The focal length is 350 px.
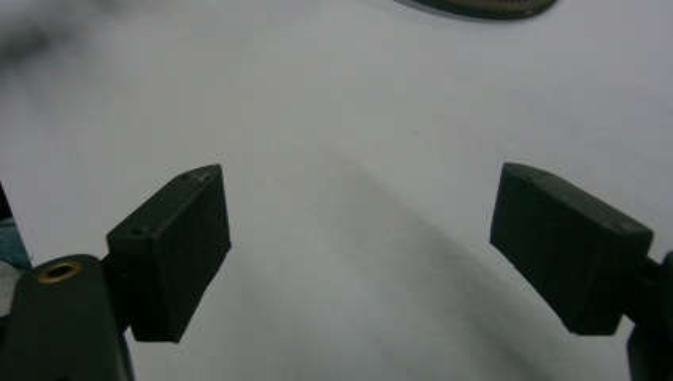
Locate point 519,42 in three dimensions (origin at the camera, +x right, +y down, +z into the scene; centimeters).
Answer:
(9.3, -7.5, 17.3)

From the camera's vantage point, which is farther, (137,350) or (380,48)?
(380,48)

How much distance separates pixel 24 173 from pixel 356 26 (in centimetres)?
24.2

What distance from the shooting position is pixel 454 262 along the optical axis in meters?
0.132

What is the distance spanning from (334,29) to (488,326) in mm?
185

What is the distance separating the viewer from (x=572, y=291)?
0.072 metres

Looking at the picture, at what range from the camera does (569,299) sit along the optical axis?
0.074 m

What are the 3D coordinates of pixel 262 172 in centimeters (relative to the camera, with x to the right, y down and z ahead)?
(-3.8, -0.9, 17.8)

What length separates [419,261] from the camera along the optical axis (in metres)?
0.136

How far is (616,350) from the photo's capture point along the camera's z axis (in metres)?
0.106

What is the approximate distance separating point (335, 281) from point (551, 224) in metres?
0.086

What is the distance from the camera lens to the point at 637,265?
6.5 centimetres

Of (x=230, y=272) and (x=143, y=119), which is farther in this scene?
(x=143, y=119)

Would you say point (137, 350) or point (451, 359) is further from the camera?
point (137, 350)

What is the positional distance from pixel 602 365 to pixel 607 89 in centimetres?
11.3

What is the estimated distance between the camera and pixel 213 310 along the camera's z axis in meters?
0.150

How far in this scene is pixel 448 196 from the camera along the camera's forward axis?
0.145 metres

